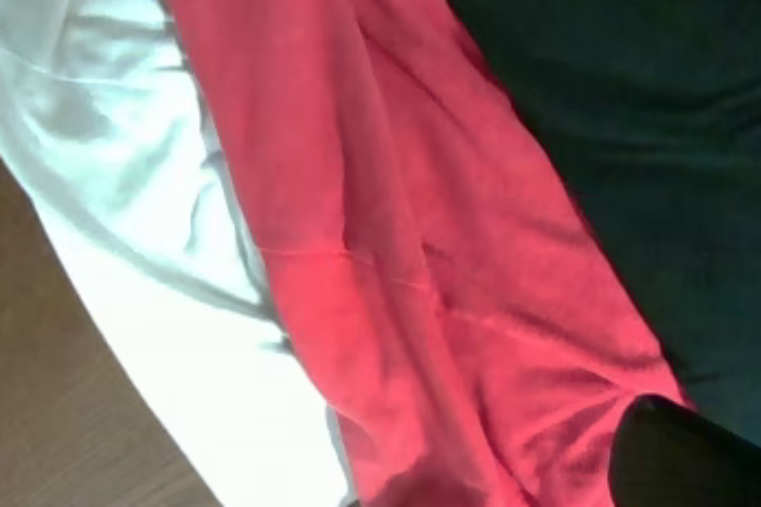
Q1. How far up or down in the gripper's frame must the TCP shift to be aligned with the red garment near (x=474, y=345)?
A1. 74 mm down

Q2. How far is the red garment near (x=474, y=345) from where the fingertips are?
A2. 147 mm

